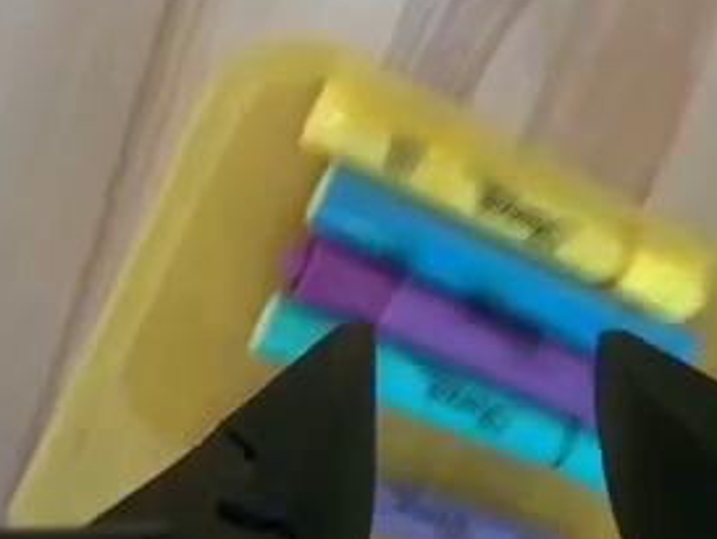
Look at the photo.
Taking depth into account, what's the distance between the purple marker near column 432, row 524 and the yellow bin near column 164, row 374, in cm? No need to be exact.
Taking depth into account, the purple marker near column 432, row 524 and the yellow bin near column 164, row 374 are 8 centimeters apart.
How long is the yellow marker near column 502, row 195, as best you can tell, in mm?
The longest visible dimension of the yellow marker near column 502, row 195 is 119 millimeters.
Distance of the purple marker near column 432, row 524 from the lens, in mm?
The range from the camera to the purple marker near column 432, row 524 is 236 millimeters.
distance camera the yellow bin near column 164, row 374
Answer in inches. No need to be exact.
The range from the camera to the yellow bin near column 164, row 374 is 9 inches.
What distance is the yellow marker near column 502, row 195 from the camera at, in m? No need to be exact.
The camera sees the yellow marker near column 502, row 195 at a depth of 0.22 meters.
